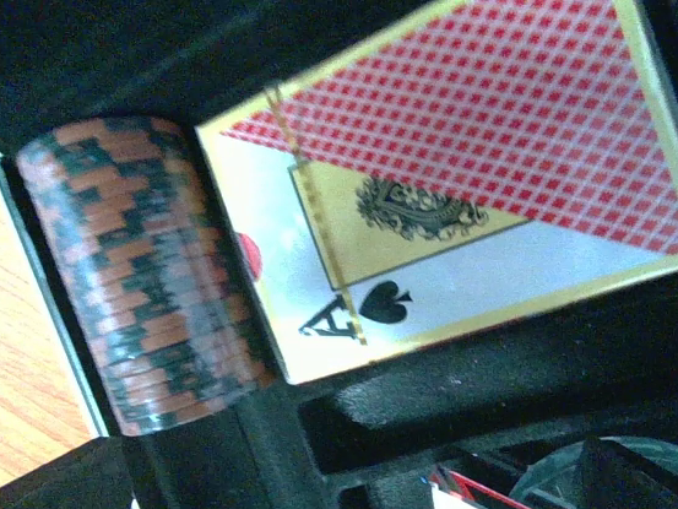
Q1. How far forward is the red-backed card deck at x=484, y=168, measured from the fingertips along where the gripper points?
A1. 2.4 cm

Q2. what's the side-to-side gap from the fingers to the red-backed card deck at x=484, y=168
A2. Right: 2.5 cm

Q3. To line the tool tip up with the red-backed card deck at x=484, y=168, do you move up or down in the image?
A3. Up

